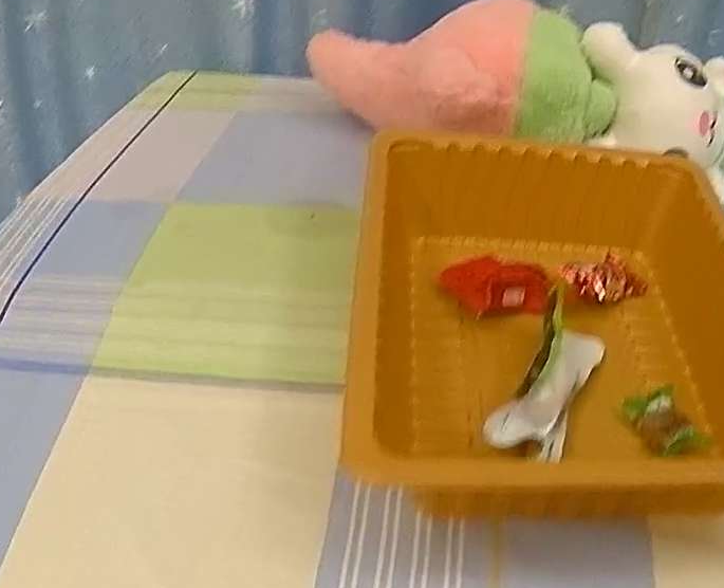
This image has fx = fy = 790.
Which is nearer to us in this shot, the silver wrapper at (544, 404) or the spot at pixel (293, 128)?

The silver wrapper at (544, 404)

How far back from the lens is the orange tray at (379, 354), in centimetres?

34.1 centimetres

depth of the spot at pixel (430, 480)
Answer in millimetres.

283 millimetres

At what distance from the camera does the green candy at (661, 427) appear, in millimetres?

370 millimetres

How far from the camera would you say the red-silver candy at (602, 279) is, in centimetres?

45.7 centimetres

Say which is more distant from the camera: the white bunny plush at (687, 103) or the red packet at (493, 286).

The white bunny plush

